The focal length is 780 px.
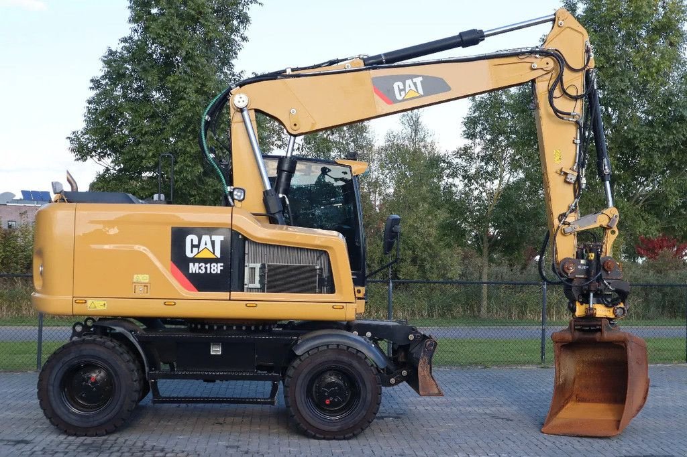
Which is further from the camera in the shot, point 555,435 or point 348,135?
point 348,135

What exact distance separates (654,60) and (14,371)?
1549cm

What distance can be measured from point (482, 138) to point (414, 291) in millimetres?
6956

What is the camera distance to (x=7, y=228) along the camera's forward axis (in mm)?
23766

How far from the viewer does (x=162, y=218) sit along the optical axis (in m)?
8.26

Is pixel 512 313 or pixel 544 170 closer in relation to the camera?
pixel 544 170

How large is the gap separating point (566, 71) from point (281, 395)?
18.5ft

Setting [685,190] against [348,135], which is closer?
[685,190]

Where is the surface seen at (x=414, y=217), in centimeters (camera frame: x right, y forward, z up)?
(270, 2962, 42)

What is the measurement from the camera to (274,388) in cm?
854

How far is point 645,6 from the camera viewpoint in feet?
61.5

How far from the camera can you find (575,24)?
929cm

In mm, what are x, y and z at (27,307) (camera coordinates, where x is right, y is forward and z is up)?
(-7357, 18250, -1833)

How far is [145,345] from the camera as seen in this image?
8.55 m

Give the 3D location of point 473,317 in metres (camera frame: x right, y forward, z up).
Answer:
(3.04, 18.36, -2.10)

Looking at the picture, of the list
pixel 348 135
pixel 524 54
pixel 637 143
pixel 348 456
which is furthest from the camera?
pixel 348 135

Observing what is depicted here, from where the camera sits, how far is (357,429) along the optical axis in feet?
27.2

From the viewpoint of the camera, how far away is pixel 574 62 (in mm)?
9258

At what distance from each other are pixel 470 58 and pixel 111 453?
5.80m

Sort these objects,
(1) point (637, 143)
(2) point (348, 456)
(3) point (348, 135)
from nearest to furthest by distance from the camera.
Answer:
(2) point (348, 456)
(1) point (637, 143)
(3) point (348, 135)

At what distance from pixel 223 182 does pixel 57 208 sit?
1.83 metres

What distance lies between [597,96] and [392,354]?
3.93m

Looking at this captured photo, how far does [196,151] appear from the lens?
64.2 feet
